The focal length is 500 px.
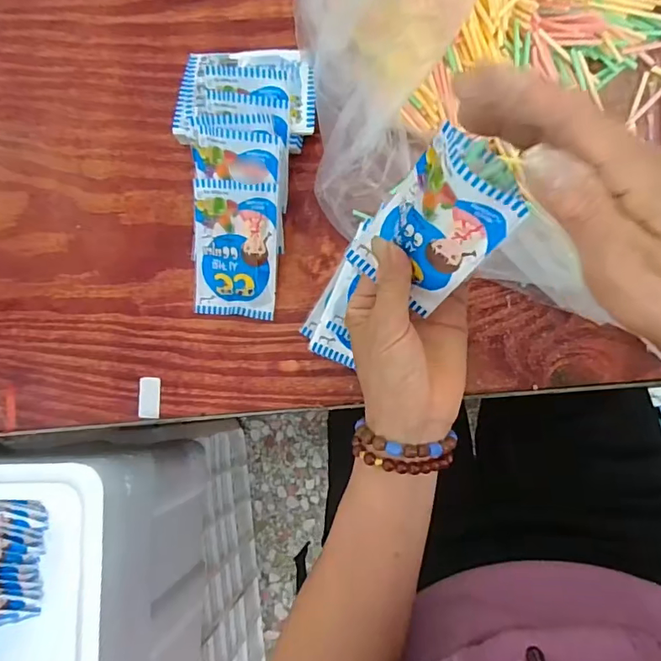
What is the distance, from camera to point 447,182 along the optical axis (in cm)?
23.5

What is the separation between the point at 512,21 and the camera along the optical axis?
0.373m

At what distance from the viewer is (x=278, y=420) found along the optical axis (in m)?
1.021

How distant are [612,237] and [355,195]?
8.73 inches

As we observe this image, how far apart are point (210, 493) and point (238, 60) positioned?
2.105 ft

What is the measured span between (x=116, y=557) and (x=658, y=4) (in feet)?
1.958

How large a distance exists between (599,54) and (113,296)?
42.6cm

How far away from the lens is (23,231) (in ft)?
1.400

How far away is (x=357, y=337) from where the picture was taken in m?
0.313

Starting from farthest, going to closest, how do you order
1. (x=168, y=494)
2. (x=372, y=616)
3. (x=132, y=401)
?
(x=168, y=494) → (x=132, y=401) → (x=372, y=616)

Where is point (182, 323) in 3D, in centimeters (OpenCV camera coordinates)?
(-11.9, -0.6, 40.2)

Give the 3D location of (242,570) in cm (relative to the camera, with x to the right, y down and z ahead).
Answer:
(-15.8, 43.3, 89.8)

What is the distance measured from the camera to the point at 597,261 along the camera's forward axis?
204mm

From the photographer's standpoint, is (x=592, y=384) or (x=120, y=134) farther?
(x=120, y=134)

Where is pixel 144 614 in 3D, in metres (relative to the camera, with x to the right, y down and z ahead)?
(-0.162, 0.247, 0.434)

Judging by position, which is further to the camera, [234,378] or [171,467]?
[171,467]

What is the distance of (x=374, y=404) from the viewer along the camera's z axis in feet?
0.997

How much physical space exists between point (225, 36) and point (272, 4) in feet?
0.159

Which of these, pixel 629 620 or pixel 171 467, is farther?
pixel 171 467

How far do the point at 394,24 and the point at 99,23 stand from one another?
0.879 feet

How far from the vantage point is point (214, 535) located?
0.802 meters

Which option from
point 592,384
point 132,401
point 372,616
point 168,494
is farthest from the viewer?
point 168,494

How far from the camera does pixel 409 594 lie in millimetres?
323
